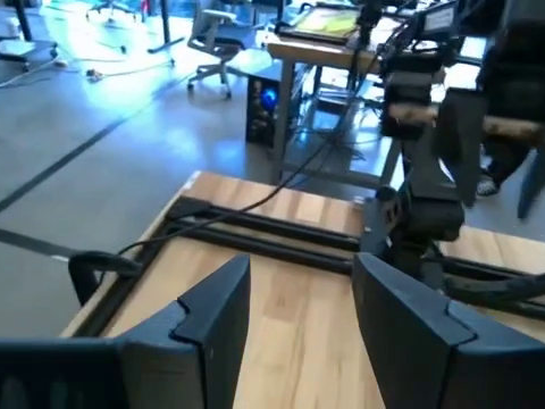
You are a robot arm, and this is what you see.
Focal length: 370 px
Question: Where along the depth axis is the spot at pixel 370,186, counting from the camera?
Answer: ~207.9 cm

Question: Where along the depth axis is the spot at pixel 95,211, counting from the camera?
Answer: ~189.8 cm

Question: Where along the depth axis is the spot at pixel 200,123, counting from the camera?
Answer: ~279.8 cm

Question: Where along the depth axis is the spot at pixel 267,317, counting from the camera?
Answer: ~48.6 cm

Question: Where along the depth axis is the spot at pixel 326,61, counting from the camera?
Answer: ~161.2 cm

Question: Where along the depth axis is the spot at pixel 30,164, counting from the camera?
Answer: ~219.8 cm

